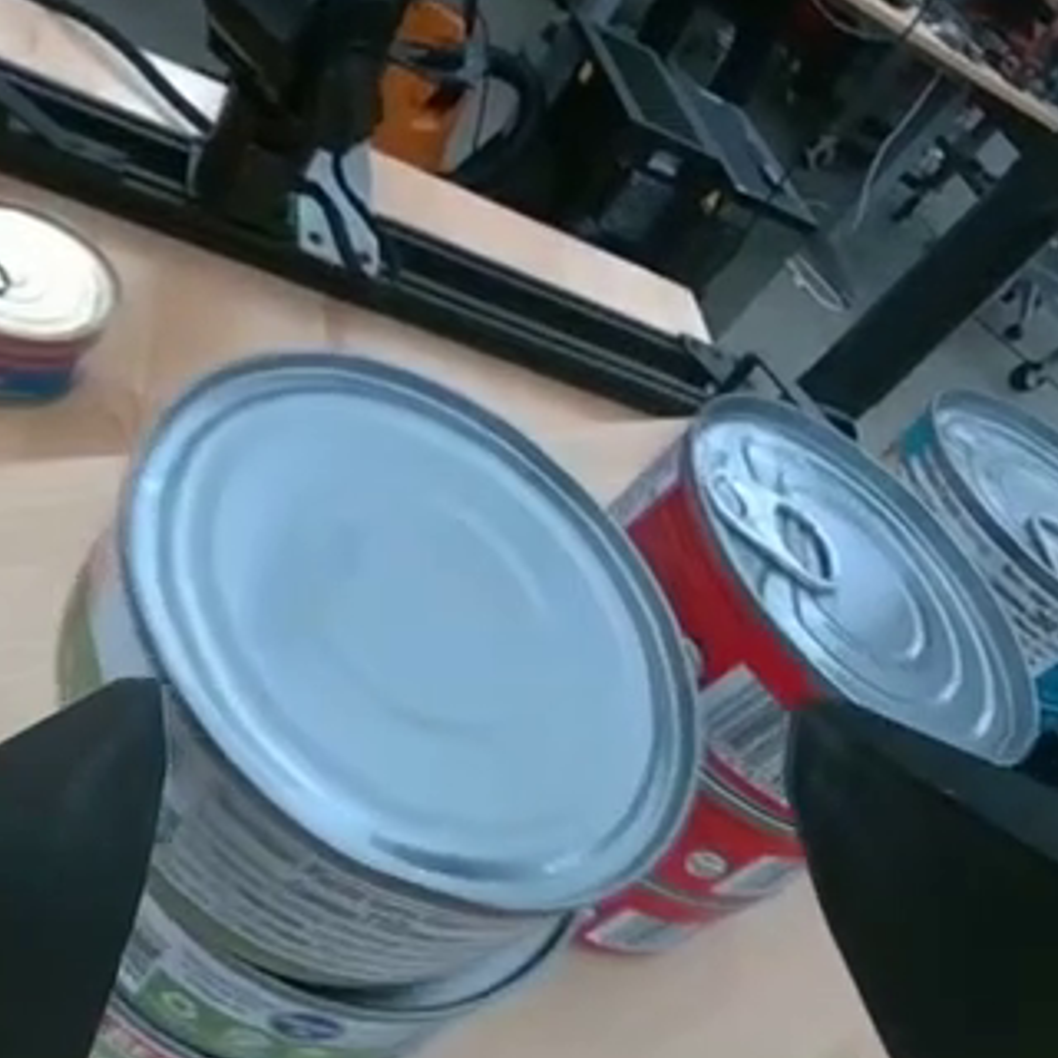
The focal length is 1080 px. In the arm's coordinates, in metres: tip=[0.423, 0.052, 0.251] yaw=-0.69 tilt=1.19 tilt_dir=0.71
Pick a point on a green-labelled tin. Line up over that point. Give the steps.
Green-labelled tin: pixel (269, 1023)
Going straight down, the gripper lands at: (421, 814)
Offset right in the image ≈ -0.003 m
Offset up in the image ≈ -0.009 m
Image right, in the arm's axes = (cos(yaw), sin(yaw)) = (cos(-0.69), sin(-0.69)) = (0.771, -0.637)
Image up, in the arm's axes = (-sin(yaw), cos(yaw)) = (0.637, 0.771)
Move = offset right × image right + offset up × image up = -0.003 × (0.771, -0.637) + (-0.009) × (0.637, 0.771) = (-0.008, -0.005) m
New position = tip + move = (0.423, 0.052) + (-0.008, -0.005) = (0.415, 0.047) m
Distance to move = √((-0.008)² + (-0.005)²) = 0.009 m
Already lined up (within 0.02 m)? 0.009 < 0.02, so yes
